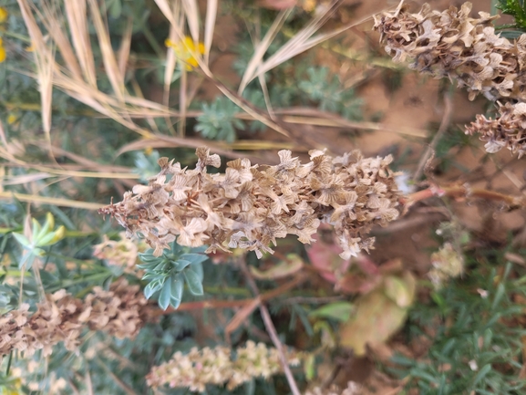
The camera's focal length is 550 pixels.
A gripper closing on the blue-green foliage near (173, 274) needs an opening of about 2.1 cm.
The picture puts the blue-green foliage near (173, 274) at a depth of 16.4 cm.
